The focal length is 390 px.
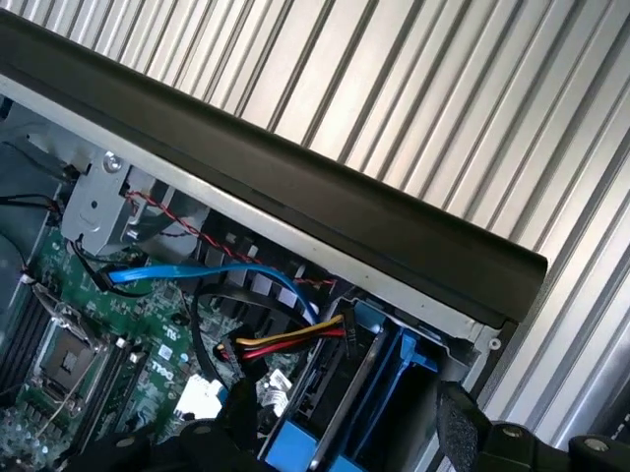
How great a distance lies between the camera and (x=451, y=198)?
1.091 ft

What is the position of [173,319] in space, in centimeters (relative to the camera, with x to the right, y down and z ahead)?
(-13.2, 7.4, 36.3)

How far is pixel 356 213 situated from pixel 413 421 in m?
0.125

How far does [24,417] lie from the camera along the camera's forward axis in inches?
16.45

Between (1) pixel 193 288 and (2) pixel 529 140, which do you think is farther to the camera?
(2) pixel 529 140

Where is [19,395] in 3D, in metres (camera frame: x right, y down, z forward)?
(-0.324, 0.171, 0.420)

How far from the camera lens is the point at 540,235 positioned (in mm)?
314

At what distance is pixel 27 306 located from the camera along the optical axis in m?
0.418

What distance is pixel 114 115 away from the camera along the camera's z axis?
0.713 ft

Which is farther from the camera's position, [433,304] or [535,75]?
[535,75]

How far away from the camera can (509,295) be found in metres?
0.162

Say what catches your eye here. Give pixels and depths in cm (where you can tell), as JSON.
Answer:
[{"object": "slatted table", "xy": [443, 117], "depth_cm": 33.5}, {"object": "blue carriers", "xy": [394, 369], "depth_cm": 21.4}, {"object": "blue cable", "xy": [196, 275]}]

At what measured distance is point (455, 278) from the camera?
16.8 centimetres

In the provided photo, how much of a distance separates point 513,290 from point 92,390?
414mm

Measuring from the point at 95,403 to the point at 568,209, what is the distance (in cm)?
47.7

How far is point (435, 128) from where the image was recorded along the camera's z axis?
1.106ft

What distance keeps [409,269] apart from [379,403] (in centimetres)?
8.9

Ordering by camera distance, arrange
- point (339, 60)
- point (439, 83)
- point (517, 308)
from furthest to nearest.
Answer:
point (339, 60) → point (439, 83) → point (517, 308)
